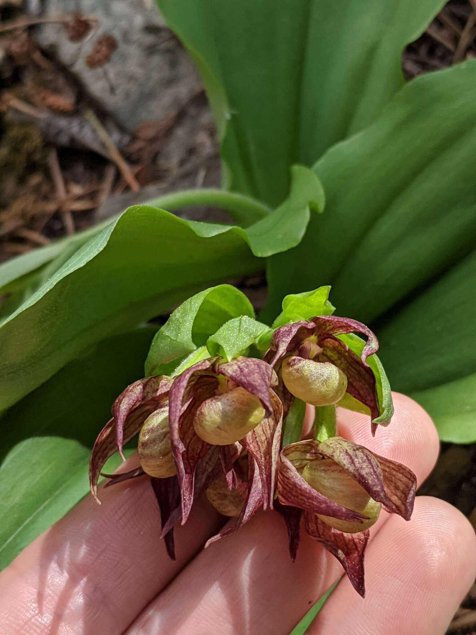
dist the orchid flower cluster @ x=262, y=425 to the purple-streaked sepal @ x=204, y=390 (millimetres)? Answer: about 10 mm
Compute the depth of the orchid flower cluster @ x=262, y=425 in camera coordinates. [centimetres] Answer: about 11.4 cm
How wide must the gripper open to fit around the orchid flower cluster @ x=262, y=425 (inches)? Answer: about 1.8 in
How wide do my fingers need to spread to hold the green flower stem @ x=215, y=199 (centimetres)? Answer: about 0.4 cm
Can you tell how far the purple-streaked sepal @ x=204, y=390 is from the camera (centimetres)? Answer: about 11.6 cm
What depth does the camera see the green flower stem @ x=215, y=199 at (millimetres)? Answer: about 174 mm
